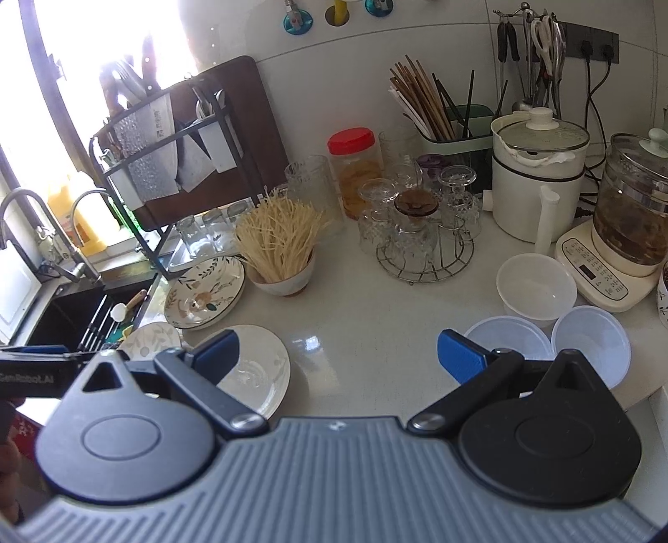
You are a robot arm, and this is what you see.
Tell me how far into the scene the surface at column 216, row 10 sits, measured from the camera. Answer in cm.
42.6 centimetres.
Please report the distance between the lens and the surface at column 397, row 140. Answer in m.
0.532 metres.
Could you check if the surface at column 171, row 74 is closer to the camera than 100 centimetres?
Yes.
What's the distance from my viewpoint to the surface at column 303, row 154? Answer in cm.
64.0 centimetres.
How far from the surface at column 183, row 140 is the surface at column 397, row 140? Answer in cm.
39.1 centimetres.
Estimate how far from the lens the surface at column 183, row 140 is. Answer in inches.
18.7 inches.
